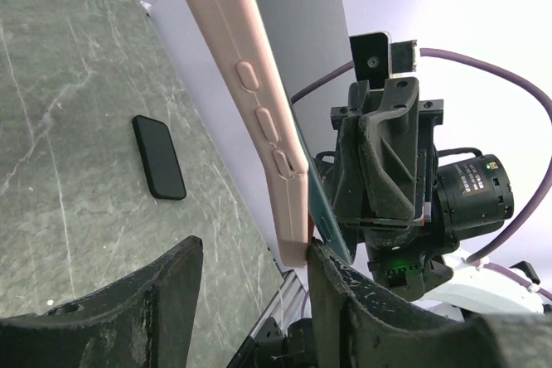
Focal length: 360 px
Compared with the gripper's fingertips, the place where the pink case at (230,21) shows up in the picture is higher.
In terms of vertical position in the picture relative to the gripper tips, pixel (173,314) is further down.
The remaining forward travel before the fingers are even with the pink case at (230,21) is 0.005 metres.
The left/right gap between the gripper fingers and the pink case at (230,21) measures 0.003 metres left.
